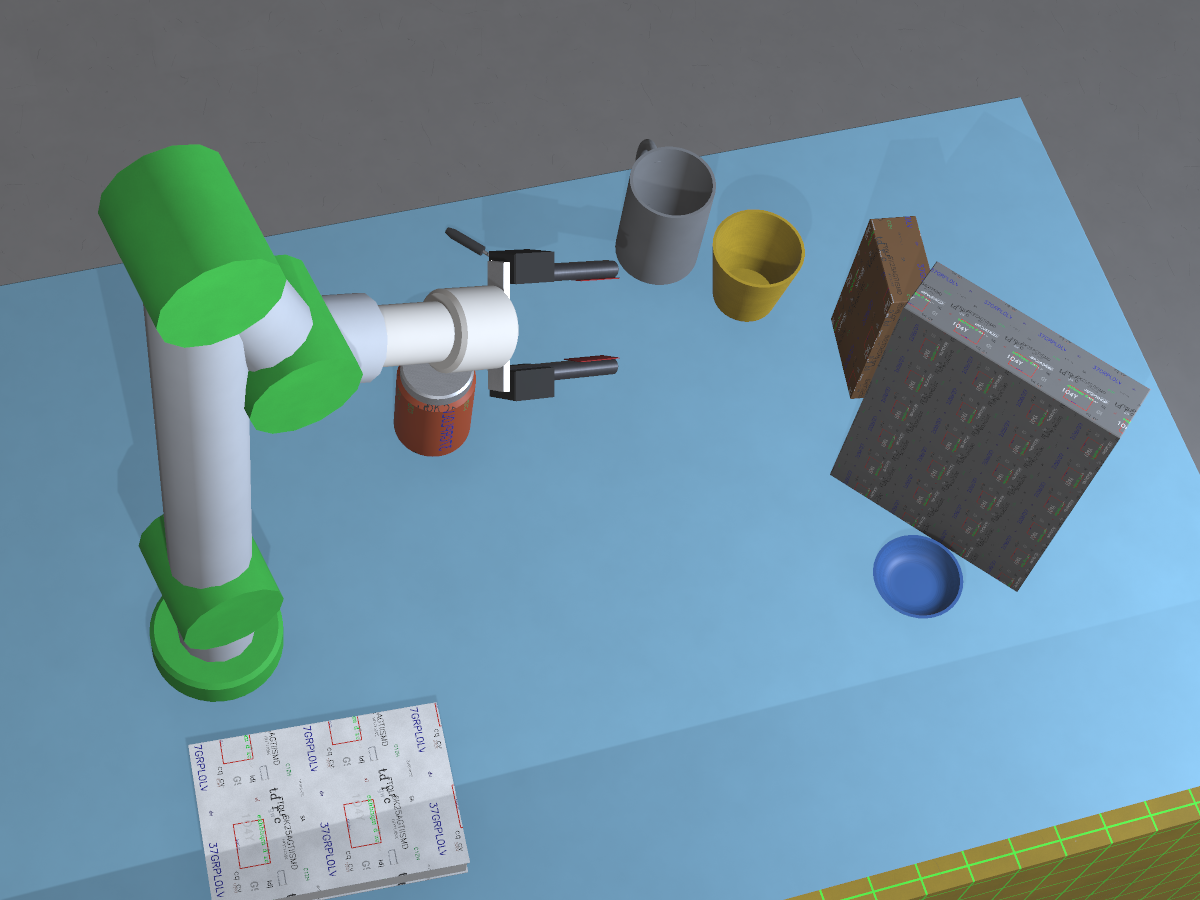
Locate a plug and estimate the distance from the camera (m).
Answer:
(466, 241), 2.113 m

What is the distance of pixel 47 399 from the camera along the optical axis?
199.0cm

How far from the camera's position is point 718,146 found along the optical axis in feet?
9.788

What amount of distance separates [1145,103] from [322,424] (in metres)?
1.578

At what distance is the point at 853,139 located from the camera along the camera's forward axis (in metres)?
2.238

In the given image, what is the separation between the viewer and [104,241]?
9.183 ft

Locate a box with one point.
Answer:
(877, 295)

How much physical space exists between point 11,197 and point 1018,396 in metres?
1.534

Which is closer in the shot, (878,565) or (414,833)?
(414,833)

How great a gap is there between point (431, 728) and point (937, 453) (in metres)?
0.502

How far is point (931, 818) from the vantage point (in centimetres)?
189.3

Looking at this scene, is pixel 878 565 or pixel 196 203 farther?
pixel 878 565

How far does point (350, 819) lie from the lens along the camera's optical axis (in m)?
1.806

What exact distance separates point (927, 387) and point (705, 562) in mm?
275

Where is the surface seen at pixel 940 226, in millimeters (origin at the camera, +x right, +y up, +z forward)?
(343, 225, 2198)

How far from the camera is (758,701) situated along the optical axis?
192.7cm

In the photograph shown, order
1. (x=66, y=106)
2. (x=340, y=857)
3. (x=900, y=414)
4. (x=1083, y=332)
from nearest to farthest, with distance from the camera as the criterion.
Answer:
(x=340, y=857)
(x=900, y=414)
(x=1083, y=332)
(x=66, y=106)

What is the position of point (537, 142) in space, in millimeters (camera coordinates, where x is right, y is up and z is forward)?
(-85, 417, 2952)

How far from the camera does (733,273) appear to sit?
213.7 cm
